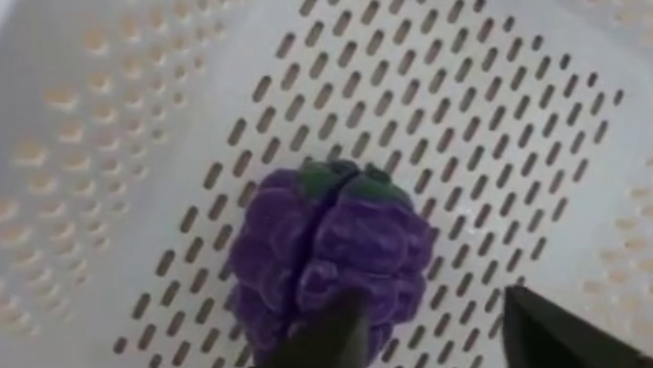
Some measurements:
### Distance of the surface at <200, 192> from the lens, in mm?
Estimated at 169 millimeters.

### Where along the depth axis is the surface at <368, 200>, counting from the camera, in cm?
Approximately 13.6 centimeters.

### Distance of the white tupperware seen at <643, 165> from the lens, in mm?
It's about 165 millimeters away.

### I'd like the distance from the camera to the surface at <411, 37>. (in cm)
Its depth is about 17.3 centimeters.

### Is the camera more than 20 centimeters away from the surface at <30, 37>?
No.

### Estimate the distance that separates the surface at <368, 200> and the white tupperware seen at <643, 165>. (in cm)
They're about 9.9 centimeters apart.

